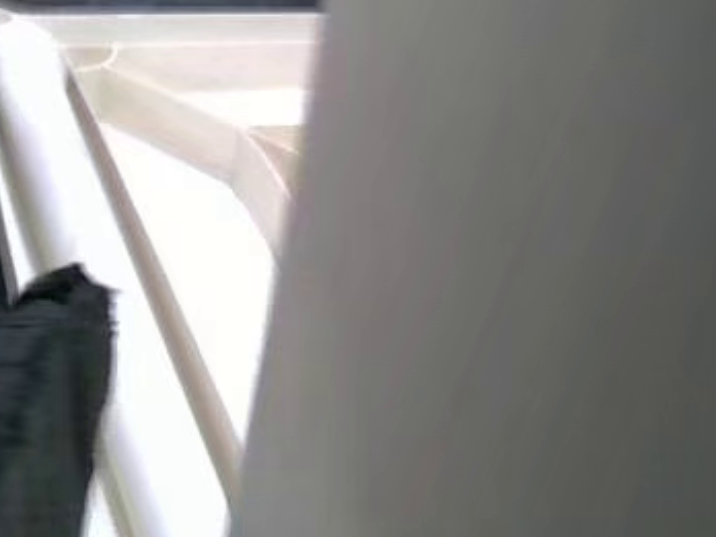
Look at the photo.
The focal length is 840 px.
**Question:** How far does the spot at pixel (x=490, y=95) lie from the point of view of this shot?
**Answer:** 5.6 centimeters from the camera.

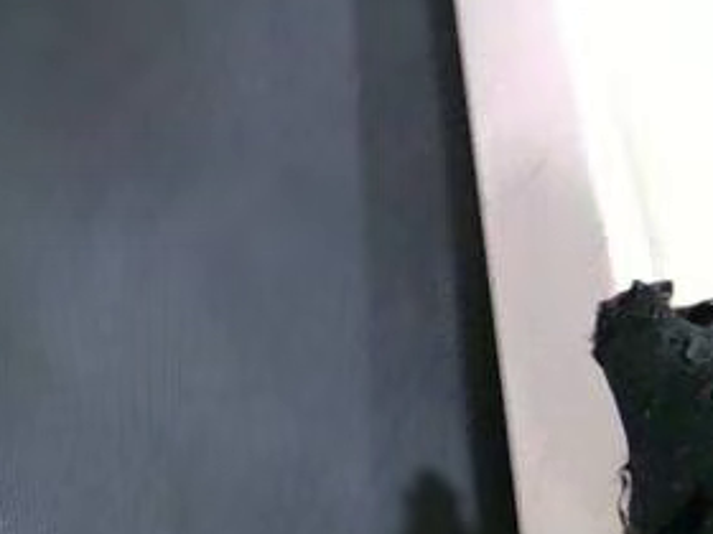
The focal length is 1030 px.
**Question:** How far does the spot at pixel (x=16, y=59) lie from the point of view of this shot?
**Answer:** 15.6 centimeters from the camera.

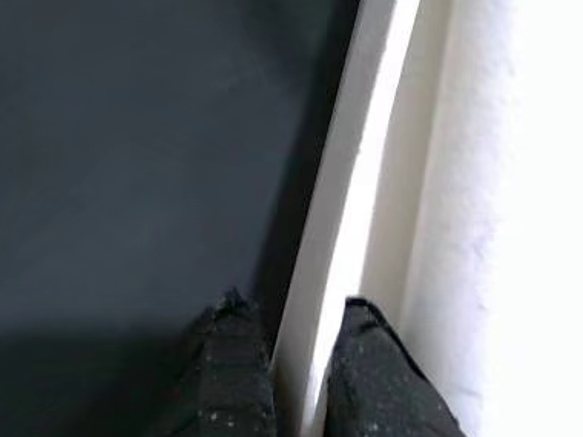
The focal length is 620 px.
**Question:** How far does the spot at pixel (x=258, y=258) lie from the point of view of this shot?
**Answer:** 11.2 centimeters from the camera.

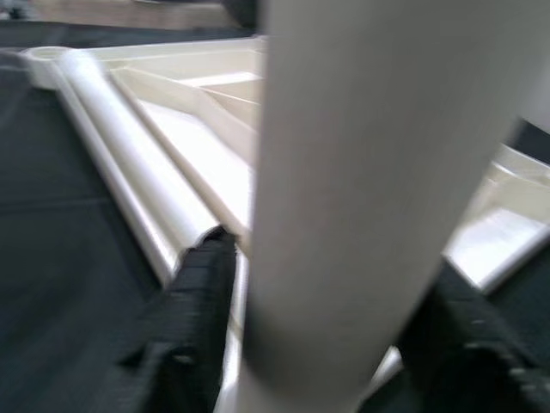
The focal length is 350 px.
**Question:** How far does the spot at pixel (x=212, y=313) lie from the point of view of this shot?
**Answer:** 6.6 centimeters from the camera.

